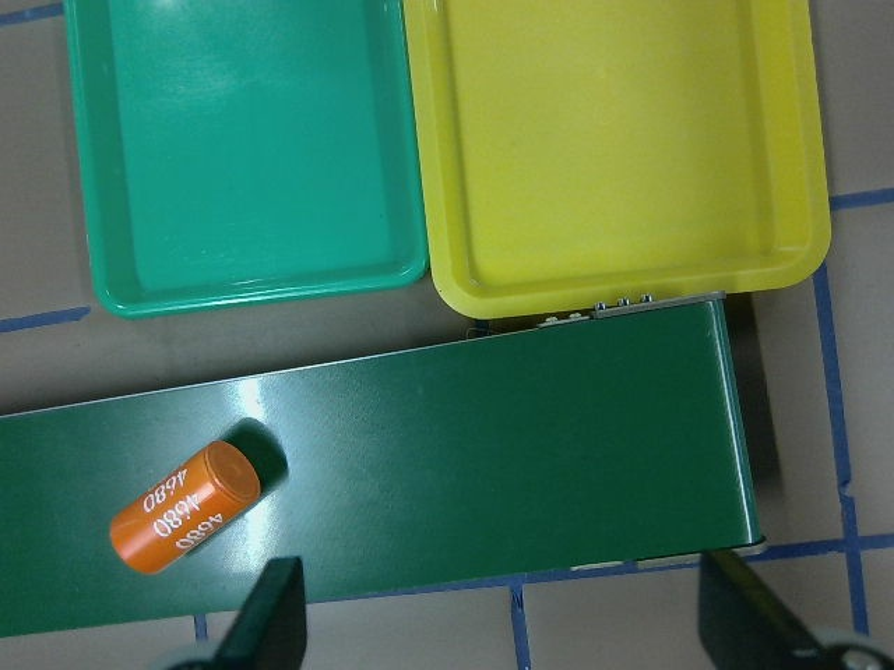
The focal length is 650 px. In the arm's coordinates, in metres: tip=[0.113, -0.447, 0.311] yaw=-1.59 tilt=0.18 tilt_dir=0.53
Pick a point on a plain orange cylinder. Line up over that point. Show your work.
Plain orange cylinder: at (215, 485)
Where the gripper would land: (510, 444)
Gap right in the picture ≈ -0.179 m
Gap up in the picture ≈ -0.019 m
Picture right, in the arm's axes = (cos(yaw), sin(yaw)) = (cos(-1.59), sin(-1.59)) = (-0.019, -1.000)
Picture up, in the arm's axes = (-sin(yaw), cos(yaw)) = (1.000, -0.019)
Move = gap right × picture right + gap up × picture up = -0.179 × (-0.019, -1.000) + (-0.019) × (1.000, -0.019) = (-0.016, 0.179) m
New position = tip + move = (0.113, -0.447) + (-0.016, 0.179) = (0.097, -0.268) m
Length of the move = √((-0.016)² + 0.179²) = 0.180 m
Lined up before moving (within 0.02 m)? 0.180 ≥ 0.02, so no
